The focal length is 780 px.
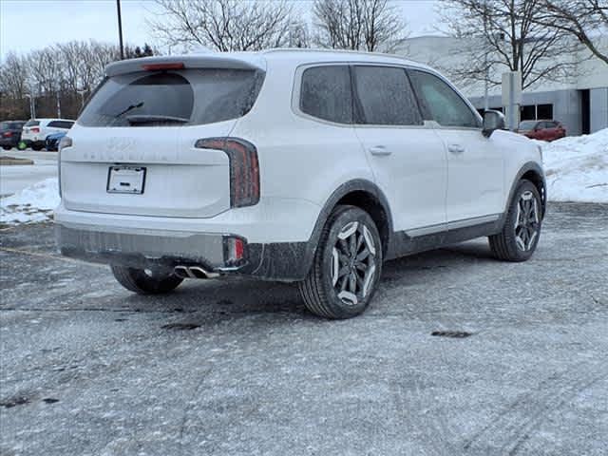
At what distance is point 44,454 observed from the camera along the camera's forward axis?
325 cm

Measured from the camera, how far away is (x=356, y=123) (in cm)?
530

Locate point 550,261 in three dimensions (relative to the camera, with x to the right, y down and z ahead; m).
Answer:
(2.28, 0.31, 7.20)

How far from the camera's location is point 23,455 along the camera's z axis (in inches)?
129

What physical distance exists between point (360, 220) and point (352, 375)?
4.67 feet

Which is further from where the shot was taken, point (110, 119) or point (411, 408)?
point (110, 119)

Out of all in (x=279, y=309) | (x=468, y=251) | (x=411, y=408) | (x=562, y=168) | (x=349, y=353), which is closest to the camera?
(x=411, y=408)

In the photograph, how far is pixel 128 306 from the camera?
5848 mm

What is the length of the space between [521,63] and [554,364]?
36.3 metres

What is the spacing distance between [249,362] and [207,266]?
2.03 ft

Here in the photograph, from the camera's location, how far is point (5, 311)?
19.2 ft

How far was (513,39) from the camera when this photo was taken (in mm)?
35719

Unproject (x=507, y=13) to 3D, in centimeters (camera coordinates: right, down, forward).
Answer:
(670, -704, 2562)

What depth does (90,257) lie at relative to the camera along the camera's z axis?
5.00 m

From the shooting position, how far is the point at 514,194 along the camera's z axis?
278 inches

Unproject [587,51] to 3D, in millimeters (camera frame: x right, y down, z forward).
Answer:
(18082, -11237, 49688)

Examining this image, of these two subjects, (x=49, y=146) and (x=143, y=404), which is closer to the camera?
(x=143, y=404)

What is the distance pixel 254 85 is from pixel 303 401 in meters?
1.97

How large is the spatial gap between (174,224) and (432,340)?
5.47ft

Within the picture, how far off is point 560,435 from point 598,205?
9823 mm

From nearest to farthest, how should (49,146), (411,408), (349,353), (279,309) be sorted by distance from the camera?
(411,408) → (349,353) → (279,309) → (49,146)

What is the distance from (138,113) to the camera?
4.86 metres

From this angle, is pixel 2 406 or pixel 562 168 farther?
pixel 562 168
